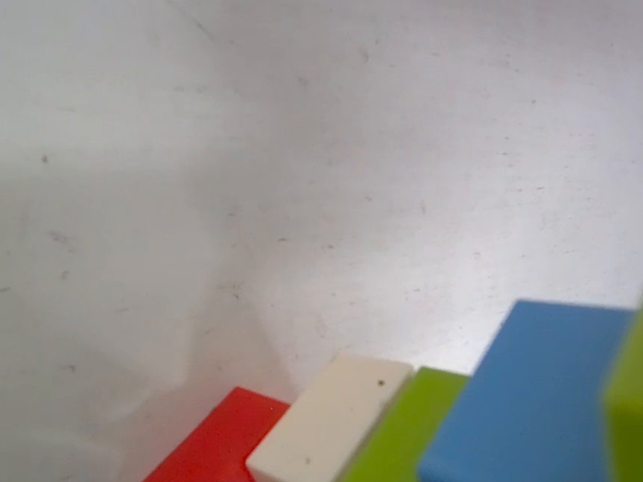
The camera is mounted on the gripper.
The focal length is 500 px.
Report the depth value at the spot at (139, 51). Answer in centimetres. 9.5 cm.
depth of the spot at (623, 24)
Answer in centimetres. 26.3 cm.
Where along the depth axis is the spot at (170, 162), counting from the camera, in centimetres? 9.9 cm.
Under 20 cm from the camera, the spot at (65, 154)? Yes.
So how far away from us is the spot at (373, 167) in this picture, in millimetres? 142 mm.
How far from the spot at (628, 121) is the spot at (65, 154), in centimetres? 26.4 cm.
